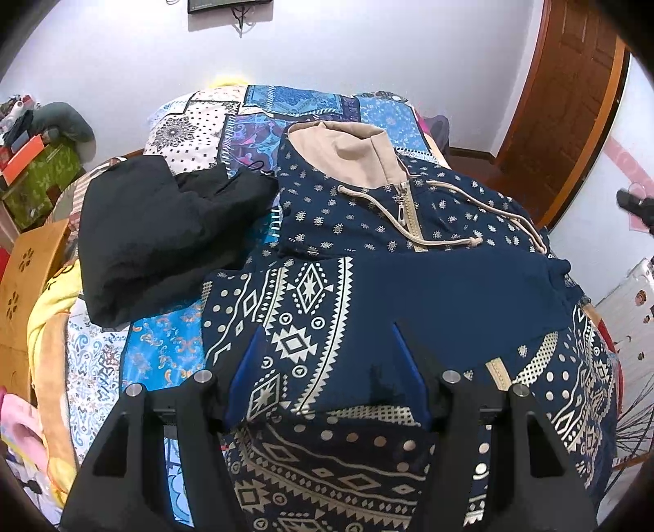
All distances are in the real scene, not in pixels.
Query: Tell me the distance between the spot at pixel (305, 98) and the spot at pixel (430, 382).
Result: 67.6cm
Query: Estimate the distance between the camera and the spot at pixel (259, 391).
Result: 17.1cm
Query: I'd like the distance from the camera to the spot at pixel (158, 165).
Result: 32.0cm
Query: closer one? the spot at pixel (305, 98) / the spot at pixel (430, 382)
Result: The spot at pixel (430, 382)
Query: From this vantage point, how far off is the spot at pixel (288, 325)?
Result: 21.6cm
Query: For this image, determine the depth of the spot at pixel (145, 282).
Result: 22.8cm
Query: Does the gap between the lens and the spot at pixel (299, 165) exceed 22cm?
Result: Yes
